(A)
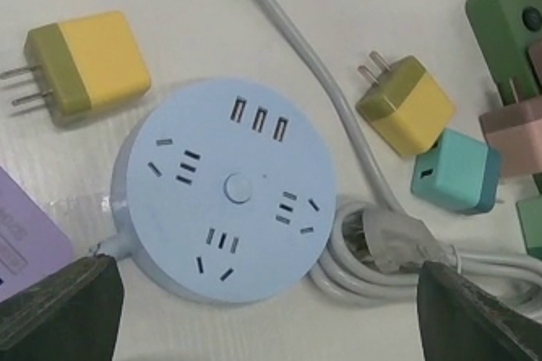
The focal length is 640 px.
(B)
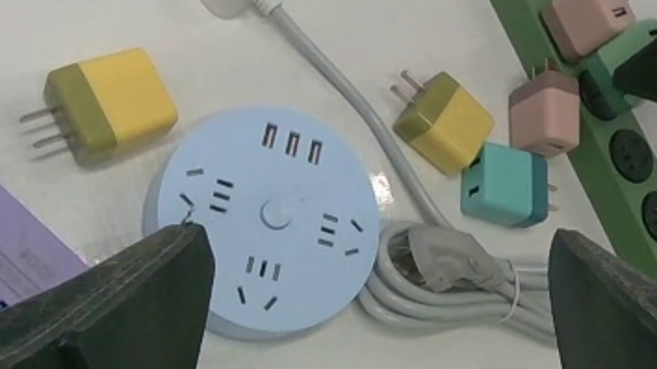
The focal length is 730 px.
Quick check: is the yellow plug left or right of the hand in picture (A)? Right.
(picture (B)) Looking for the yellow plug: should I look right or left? Right.
